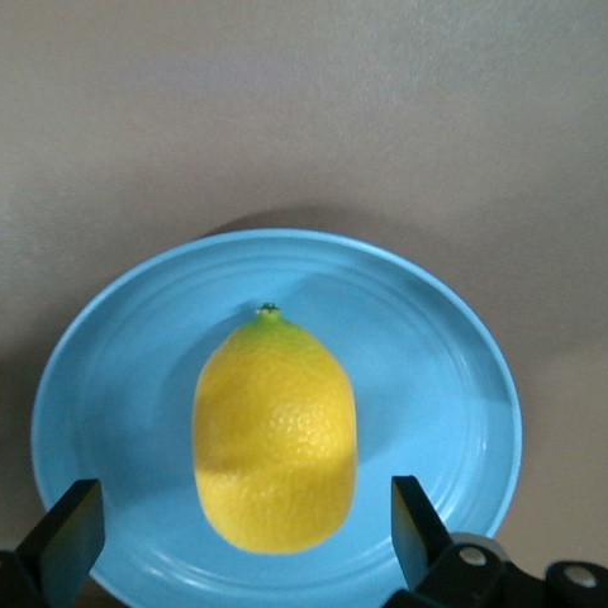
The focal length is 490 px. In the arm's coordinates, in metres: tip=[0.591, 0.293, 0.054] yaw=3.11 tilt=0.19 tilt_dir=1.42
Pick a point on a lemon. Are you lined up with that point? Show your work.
Lemon: at (274, 435)
Where the gripper would land: (248, 484)
Gap right in the image ≈ 0.008 m
Gap up in the image ≈ 0.017 m
Image right, in the arm's axes = (cos(yaw), sin(yaw)) = (cos(3.11), sin(3.11)) = (-1.000, 0.032)
Image up, in the arm's axes = (-sin(yaw), cos(yaw)) = (-0.032, -1.000)
Move = gap right × image right + gap up × image up = 0.008 × (-1.000, 0.032) + 0.017 × (-0.032, -1.000) = (-0.009, -0.017) m
Target = tip + move = (0.591, 0.293) + (-0.009, -0.017) = (0.582, 0.276) m
Distance to move = √((-0.009)² + (-0.017)²) = 0.019 m
Lined up (within 0.02 m)? 0.019 < 0.02, so yes
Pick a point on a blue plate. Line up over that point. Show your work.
Blue plate: at (442, 381)
Where the gripper would land: (248, 484)
Gap right in the image ≈ 0.078 m
Gap up in the image ≈ 0.013 m
Image right, in the arm's axes = (cos(yaw), sin(yaw)) = (cos(3.11), sin(3.11)) = (-1.000, 0.032)
Image up, in the arm's axes = (-sin(yaw), cos(yaw)) = (-0.032, -1.000)
Move = gap right × image right + gap up × image up = 0.078 × (-1.000, 0.032) + 0.013 × (-0.032, -1.000) = (-0.078, -0.011) m
Target = tip + move = (0.591, 0.293) + (-0.078, -0.011) = (0.513, 0.282) m
Distance to move = √((-0.078)² + (-0.011)²) = 0.079 m
Already lined up (within 0.02 m)? 0.079 ≥ 0.02, so no
